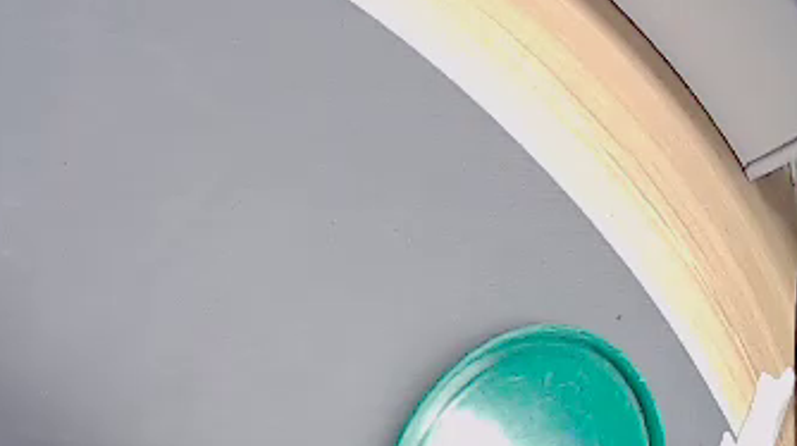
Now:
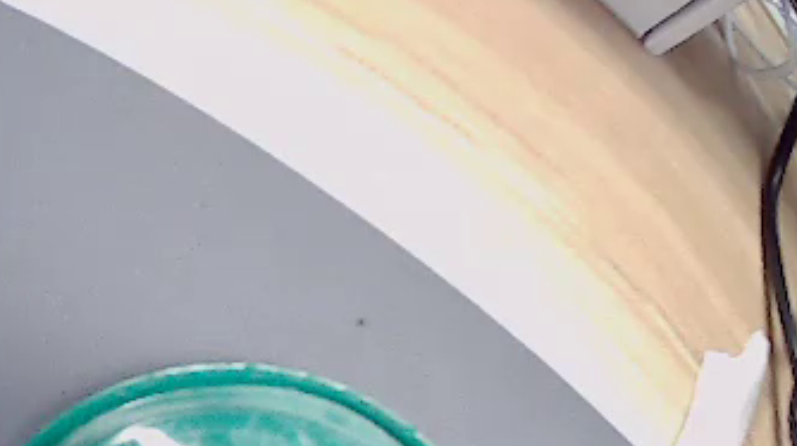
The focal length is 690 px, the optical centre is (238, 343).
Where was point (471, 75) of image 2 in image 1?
[662, 179]
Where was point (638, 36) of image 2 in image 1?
[742, 164]
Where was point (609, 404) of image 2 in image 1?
[715, 387]
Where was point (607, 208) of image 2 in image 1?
[719, 272]
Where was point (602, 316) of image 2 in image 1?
[714, 334]
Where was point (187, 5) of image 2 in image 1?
[527, 94]
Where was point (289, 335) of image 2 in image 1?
[583, 311]
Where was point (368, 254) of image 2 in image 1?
[618, 273]
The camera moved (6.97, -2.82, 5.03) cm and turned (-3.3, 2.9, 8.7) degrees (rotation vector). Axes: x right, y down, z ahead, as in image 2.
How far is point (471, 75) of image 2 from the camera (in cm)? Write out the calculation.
Same point in image 1: (662, 179)
Lens distortion: too large to triangulate
Depth ≈ 11.1 cm
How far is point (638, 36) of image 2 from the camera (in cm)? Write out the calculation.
Same point in image 1: (742, 164)
Lens distortion: too large to triangulate
Depth ≈ 11.5 cm
